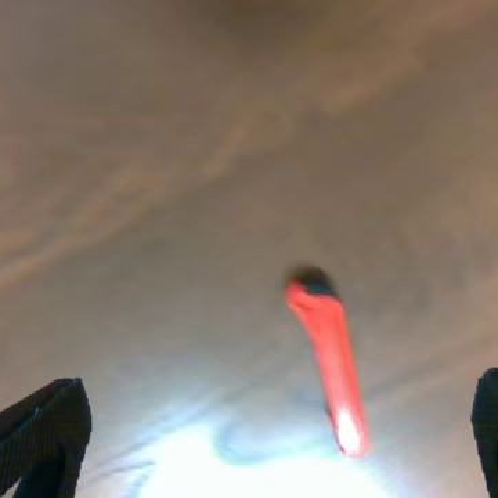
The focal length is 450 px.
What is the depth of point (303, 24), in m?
0.37
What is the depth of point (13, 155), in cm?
35.2
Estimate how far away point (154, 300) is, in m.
0.36
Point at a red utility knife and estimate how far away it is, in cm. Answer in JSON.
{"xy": [313, 302], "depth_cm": 34.9}
